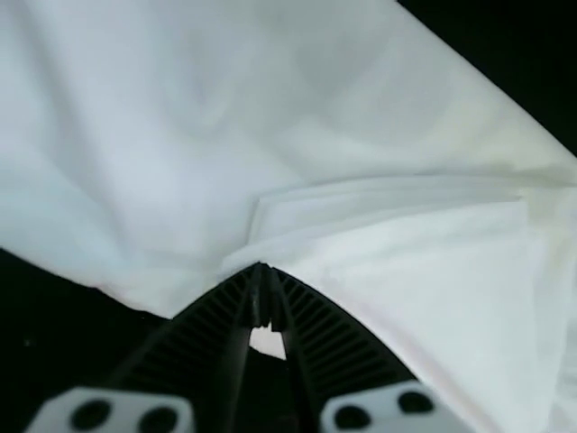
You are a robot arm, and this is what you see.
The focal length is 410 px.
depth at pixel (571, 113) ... 0.160 m
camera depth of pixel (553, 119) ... 0.160 m
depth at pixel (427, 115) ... 0.158 m
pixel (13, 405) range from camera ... 0.188 m
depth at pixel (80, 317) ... 0.176 m
